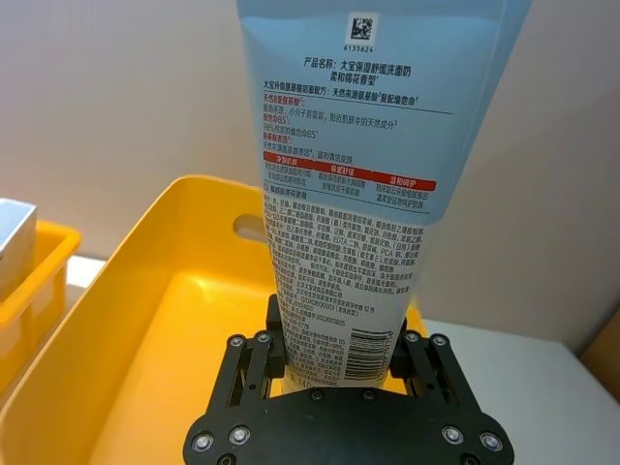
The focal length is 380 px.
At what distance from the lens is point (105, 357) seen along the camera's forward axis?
9.35 inches

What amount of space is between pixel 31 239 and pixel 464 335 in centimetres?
45.7

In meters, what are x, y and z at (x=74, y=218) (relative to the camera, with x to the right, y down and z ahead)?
(-0.238, -0.014, 0.378)

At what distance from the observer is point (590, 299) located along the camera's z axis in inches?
19.13

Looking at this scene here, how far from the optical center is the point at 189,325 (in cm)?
35.7

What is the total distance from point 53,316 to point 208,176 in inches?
6.86

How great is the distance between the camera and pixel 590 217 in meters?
0.427

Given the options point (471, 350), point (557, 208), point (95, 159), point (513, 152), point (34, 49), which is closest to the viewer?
point (34, 49)

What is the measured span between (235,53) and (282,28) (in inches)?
10.56

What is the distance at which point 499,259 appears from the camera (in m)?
0.445

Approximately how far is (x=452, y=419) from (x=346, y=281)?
2.03 inches

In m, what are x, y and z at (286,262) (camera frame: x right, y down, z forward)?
(-0.009, 0.010, 0.128)

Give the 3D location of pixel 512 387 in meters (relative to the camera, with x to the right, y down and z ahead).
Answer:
(0.222, 0.170, 0.416)

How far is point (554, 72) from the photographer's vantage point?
0.347 metres

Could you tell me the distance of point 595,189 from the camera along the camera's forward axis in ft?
1.345

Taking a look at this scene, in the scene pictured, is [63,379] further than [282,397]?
Yes

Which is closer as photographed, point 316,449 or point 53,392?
point 316,449

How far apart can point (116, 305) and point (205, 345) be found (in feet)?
0.383

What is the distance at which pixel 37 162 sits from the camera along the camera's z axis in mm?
348

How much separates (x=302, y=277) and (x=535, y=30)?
0.342 metres

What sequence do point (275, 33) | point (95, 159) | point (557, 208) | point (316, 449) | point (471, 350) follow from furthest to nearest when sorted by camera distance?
point (471, 350), point (557, 208), point (95, 159), point (316, 449), point (275, 33)

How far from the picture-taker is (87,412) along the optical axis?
8.70 inches

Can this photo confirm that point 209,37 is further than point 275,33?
Yes
